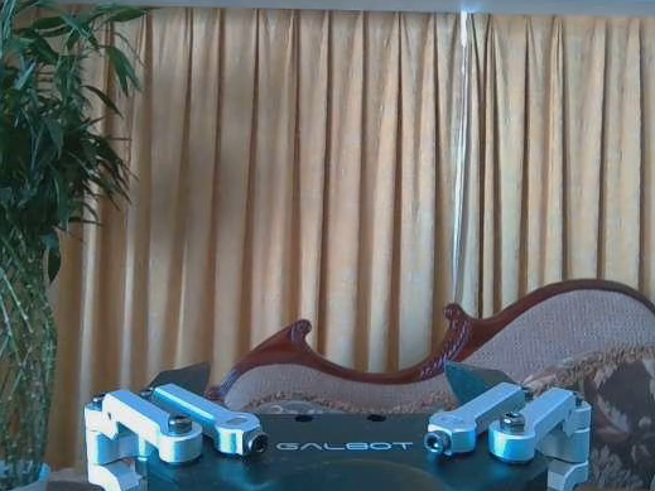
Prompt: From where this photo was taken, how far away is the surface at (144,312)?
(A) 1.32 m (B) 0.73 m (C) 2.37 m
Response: (C) 2.37 m

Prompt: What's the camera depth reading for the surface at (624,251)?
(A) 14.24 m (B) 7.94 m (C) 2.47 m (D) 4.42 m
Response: (C) 2.47 m

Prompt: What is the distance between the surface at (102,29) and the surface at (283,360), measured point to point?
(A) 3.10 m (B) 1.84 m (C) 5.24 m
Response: (B) 1.84 m

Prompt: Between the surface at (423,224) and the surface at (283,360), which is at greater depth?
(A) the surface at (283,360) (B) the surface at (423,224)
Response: (B) the surface at (423,224)

